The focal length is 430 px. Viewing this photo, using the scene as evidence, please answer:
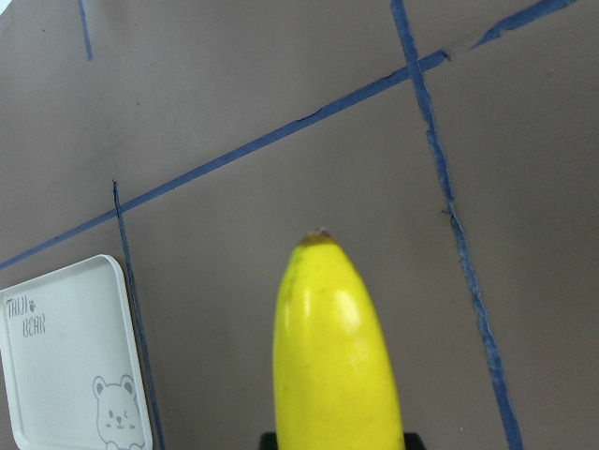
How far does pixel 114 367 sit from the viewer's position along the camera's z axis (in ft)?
1.85

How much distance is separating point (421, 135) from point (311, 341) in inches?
9.45

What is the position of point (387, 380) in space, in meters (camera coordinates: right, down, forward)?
(0.026, 0.047, 0.131)

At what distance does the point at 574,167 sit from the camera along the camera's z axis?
27.2cm

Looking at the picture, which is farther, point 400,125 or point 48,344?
point 48,344

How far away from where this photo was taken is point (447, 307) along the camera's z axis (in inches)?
12.58

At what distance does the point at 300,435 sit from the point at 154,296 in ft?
1.41

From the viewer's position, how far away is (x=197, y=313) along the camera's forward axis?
18.58 inches

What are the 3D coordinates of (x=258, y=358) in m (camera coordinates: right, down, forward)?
(-0.041, 0.132, 0.425)

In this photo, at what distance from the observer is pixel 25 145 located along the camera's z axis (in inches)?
26.83

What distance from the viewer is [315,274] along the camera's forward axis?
131 mm

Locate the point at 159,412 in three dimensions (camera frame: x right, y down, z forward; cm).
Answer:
(-16.8, 22.5, 51.6)

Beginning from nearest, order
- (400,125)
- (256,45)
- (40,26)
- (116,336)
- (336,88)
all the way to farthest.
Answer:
(400,125)
(336,88)
(256,45)
(116,336)
(40,26)

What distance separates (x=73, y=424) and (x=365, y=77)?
0.63m

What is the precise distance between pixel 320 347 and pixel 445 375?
0.24 metres

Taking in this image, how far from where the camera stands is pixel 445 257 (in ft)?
1.05

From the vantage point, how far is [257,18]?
40.7cm

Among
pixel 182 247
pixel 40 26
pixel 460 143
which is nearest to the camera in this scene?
pixel 460 143

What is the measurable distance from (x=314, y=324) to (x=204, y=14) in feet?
1.37

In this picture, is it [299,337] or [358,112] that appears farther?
[358,112]

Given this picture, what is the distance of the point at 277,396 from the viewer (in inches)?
5.14

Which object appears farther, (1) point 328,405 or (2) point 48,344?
(2) point 48,344

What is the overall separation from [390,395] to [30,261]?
28.42 inches
